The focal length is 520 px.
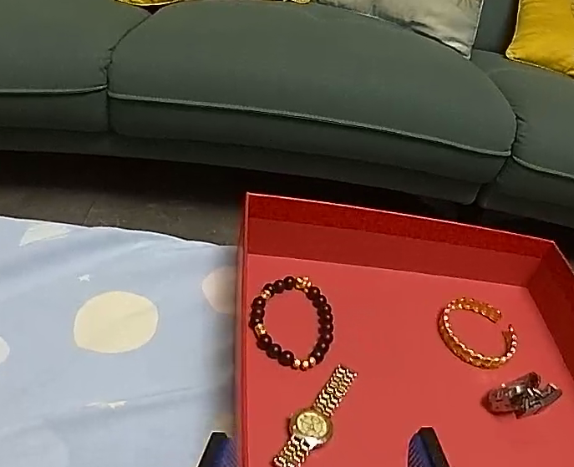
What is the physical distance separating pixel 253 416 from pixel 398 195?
1.043 m

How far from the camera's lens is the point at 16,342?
26.6 centimetres

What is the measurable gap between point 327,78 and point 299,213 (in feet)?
1.766

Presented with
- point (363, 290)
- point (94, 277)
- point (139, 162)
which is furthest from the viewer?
point (139, 162)

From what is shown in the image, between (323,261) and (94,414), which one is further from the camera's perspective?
(323,261)

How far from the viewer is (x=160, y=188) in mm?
1118

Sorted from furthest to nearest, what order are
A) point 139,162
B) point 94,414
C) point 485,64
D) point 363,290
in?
point 139,162
point 485,64
point 363,290
point 94,414

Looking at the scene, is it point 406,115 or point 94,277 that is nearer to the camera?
point 94,277

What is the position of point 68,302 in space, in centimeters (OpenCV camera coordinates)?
(-13.5, 3.8, 29.8)

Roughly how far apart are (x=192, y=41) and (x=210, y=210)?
379 mm

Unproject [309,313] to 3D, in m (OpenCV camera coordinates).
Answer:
(0.014, 0.050, 0.324)

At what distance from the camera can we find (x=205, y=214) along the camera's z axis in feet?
3.520

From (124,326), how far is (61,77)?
638 millimetres

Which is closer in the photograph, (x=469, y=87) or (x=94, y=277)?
(x=94, y=277)

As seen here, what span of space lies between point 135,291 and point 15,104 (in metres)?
0.641

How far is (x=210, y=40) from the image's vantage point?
0.833m

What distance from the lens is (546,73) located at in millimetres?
1065

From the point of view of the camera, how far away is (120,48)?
0.797 m

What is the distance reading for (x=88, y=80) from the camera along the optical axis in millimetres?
780

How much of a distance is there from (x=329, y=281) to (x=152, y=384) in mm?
144

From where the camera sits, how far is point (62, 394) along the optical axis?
245 millimetres

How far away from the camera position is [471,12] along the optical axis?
110.1 centimetres

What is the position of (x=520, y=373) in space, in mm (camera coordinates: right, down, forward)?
(157, 90, 312)
